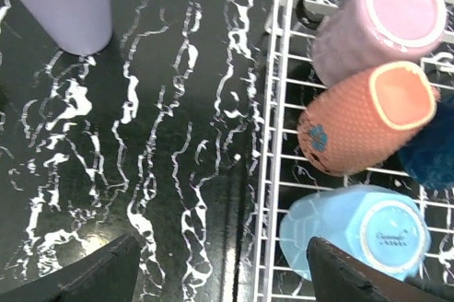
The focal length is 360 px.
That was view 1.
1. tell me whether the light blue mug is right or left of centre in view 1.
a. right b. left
a
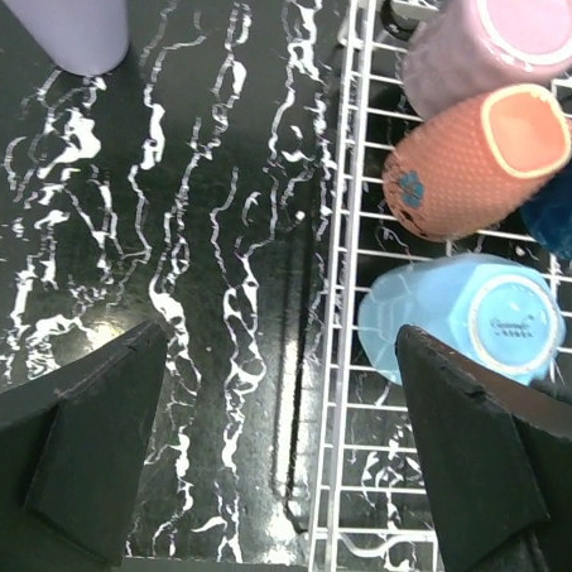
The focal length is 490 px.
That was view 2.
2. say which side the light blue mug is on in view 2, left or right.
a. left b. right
b
